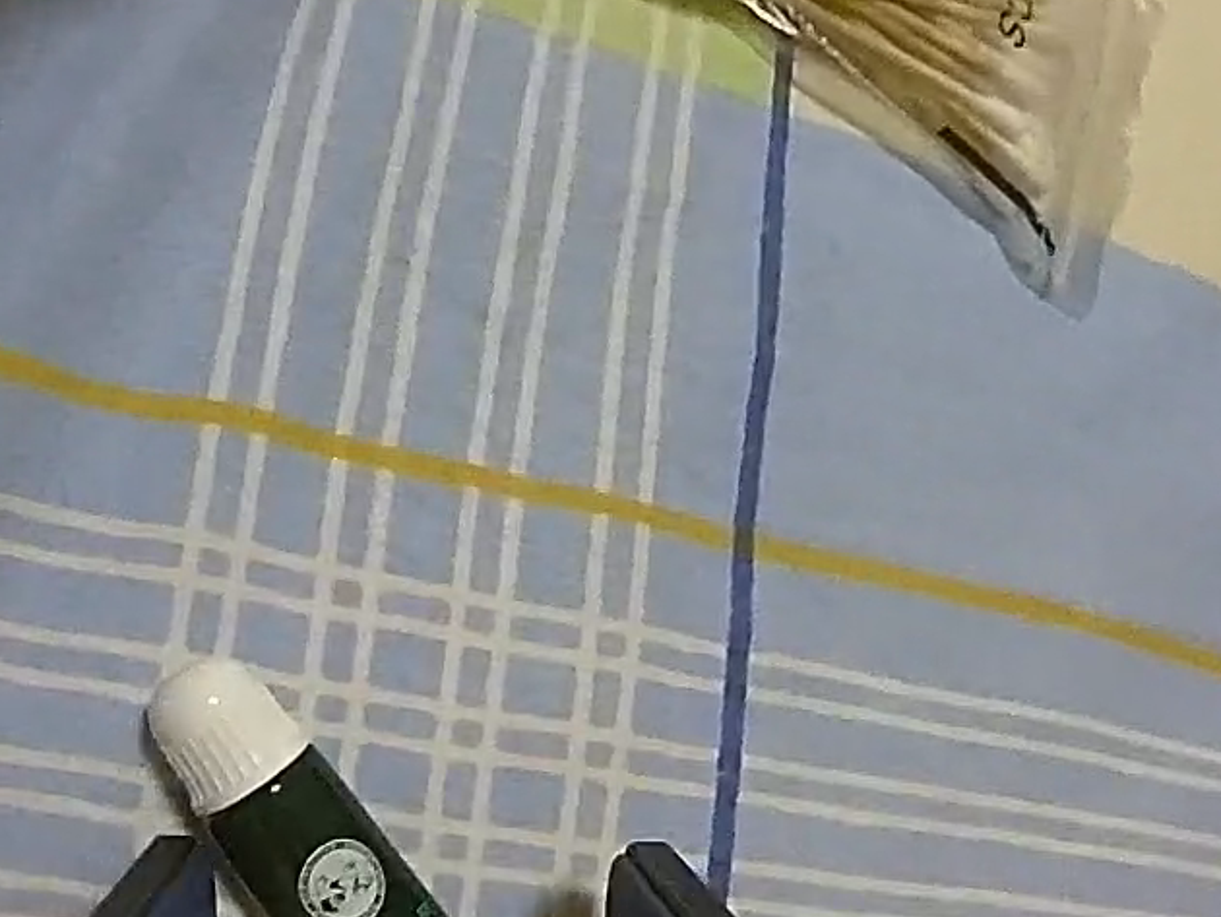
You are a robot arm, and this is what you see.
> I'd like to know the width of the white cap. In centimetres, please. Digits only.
1.4
